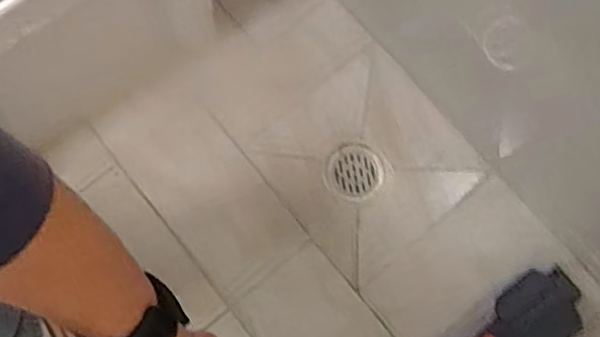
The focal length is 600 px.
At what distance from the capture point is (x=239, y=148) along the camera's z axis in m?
0.98

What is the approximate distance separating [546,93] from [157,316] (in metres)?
0.78

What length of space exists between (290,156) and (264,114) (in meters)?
0.08

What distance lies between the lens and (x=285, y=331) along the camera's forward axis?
0.90m

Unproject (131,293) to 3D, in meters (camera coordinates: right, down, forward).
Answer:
(-0.103, 0.076, 0.365)

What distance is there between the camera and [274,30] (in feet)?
3.28

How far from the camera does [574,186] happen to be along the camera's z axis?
929 millimetres

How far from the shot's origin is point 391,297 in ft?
2.98

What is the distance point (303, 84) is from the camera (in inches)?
39.23

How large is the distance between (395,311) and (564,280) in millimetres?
244

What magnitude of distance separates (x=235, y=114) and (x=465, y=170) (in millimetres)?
385

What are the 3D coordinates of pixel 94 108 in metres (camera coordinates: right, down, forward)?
(-0.325, -0.094, 0.947)

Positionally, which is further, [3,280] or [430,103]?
[430,103]

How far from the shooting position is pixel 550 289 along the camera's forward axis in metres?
0.87

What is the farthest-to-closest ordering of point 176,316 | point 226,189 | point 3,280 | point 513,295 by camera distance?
point 226,189
point 513,295
point 176,316
point 3,280

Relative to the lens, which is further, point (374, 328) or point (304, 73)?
point (304, 73)

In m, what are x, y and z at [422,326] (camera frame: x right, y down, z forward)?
(0.181, 0.233, 0.885)

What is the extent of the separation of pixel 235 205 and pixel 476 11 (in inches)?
19.91

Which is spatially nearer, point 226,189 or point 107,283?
point 107,283

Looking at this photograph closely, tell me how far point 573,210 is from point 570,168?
0.210 feet

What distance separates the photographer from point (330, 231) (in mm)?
950

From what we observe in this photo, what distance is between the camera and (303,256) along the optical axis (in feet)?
3.09

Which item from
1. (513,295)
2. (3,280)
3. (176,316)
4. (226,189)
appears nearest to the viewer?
(3,280)
